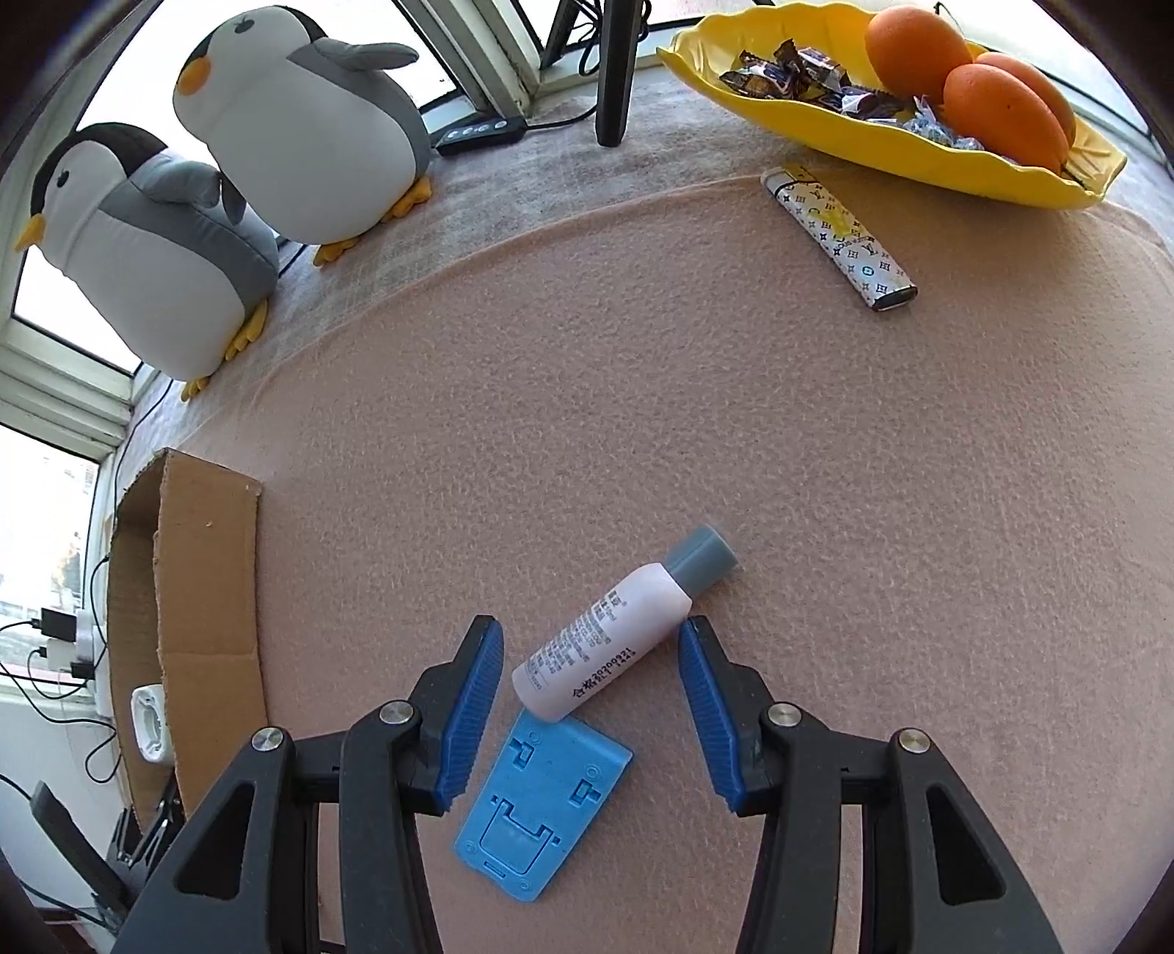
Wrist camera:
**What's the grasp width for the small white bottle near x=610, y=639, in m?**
0.019 m

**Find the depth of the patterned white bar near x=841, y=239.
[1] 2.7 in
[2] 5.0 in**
2

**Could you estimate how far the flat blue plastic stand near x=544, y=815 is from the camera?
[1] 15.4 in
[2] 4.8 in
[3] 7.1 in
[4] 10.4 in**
2

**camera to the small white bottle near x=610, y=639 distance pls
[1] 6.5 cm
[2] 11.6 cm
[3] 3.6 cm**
2

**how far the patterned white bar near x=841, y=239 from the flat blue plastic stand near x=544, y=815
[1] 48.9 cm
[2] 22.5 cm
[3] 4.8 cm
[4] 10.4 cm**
2

